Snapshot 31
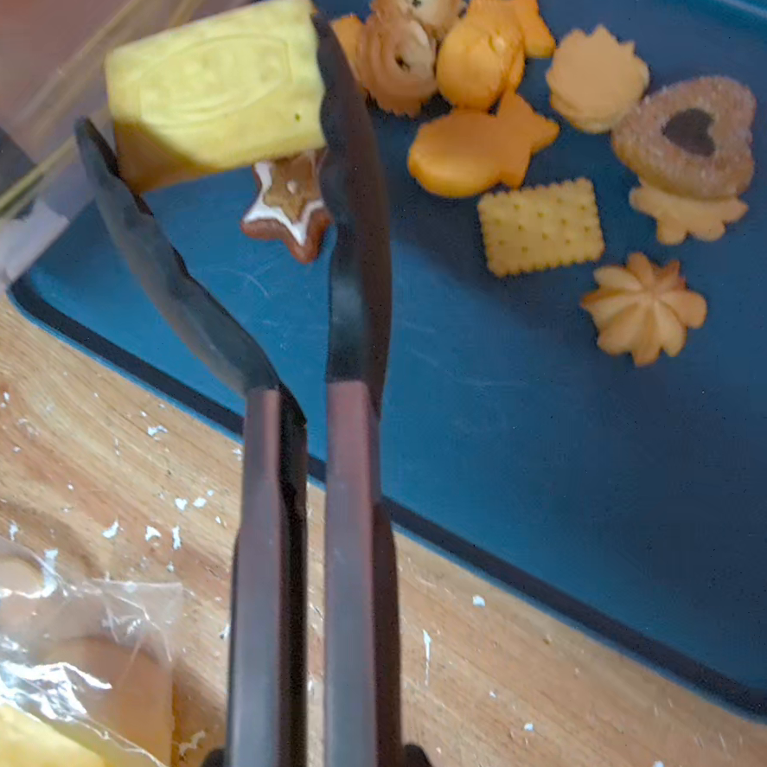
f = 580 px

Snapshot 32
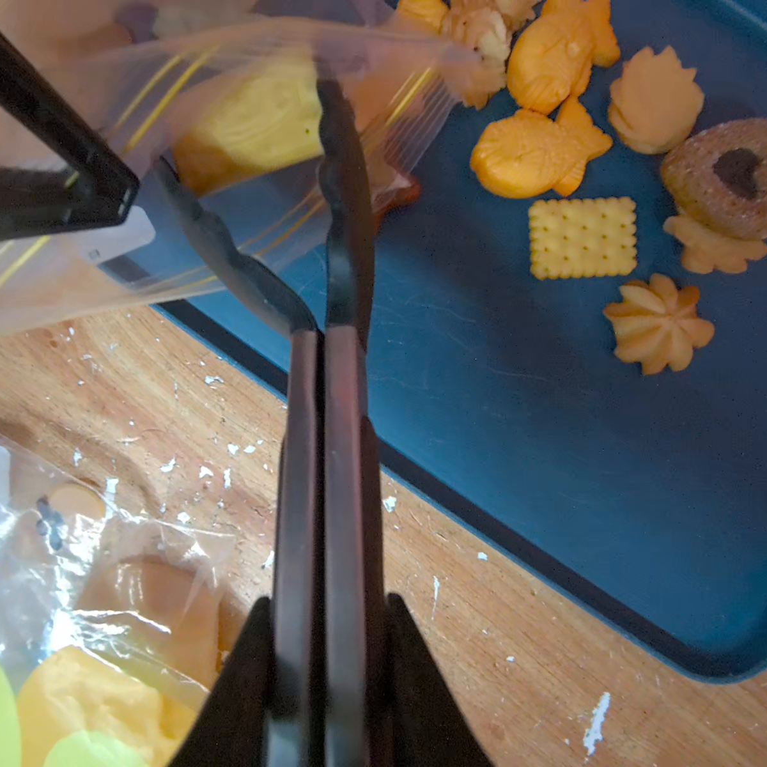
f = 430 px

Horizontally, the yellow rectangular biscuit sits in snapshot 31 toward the left.
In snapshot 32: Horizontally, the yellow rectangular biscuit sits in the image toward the right.
